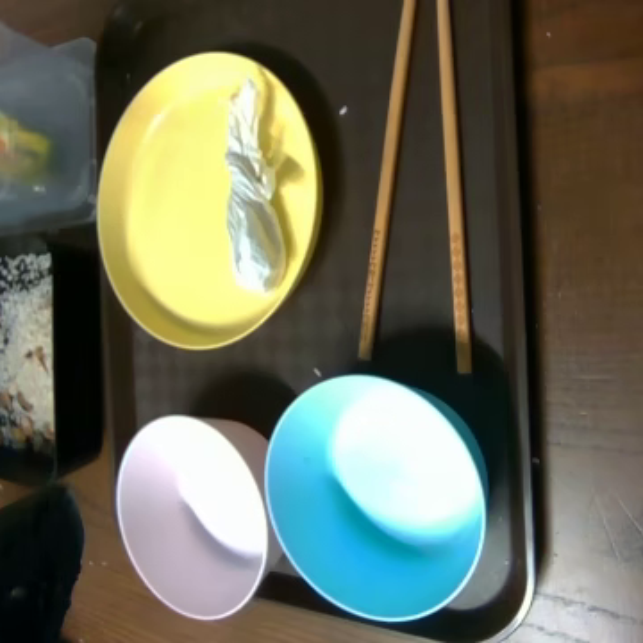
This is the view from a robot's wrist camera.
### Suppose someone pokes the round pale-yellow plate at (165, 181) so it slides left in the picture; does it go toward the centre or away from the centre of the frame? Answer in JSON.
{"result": "away from the centre"}

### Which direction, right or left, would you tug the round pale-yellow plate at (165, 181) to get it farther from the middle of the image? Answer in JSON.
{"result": "left"}

